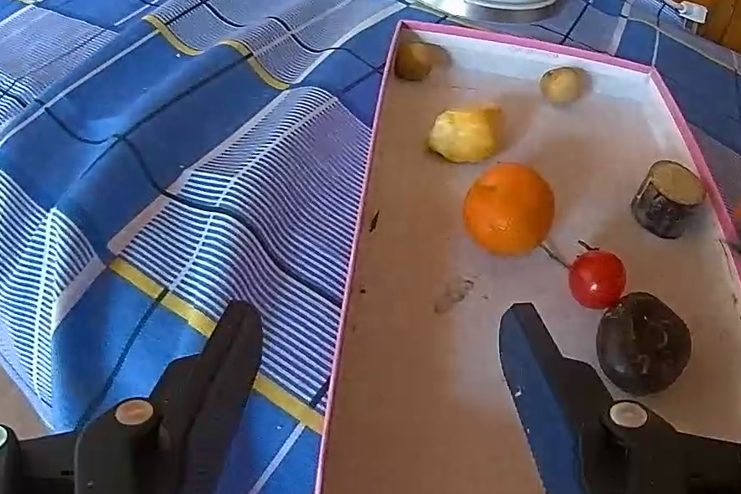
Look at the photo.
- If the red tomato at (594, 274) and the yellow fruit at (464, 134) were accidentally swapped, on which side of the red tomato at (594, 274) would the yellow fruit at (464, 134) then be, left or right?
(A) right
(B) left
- (A) right
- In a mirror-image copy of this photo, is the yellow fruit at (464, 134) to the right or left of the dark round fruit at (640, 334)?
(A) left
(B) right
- (B) right
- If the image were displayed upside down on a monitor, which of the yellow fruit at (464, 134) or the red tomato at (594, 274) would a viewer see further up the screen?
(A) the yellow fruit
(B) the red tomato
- (B) the red tomato
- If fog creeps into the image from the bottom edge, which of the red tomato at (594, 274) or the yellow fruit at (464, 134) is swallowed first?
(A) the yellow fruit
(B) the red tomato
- (B) the red tomato
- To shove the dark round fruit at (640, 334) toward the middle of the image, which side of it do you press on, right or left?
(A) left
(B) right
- (B) right
